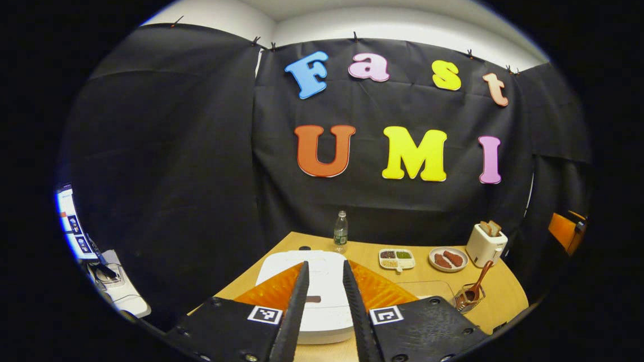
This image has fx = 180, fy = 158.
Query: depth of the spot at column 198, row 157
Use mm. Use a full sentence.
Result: From where the picture was taken, the spot at column 198, row 157 is about 662 millimeters away.
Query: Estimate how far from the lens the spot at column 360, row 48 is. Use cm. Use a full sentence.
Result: Looking through the camera, the spot at column 360, row 48 is about 71.5 centimeters away.
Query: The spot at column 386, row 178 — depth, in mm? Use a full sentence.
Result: The spot at column 386, row 178 lies at roughly 815 millimeters from the camera.
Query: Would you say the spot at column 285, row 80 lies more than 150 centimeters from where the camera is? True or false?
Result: False.
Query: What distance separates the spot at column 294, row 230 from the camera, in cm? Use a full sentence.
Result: From the viewpoint of this photo, the spot at column 294, row 230 is 97.8 centimeters away.
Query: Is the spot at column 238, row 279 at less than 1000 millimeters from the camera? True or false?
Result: True.
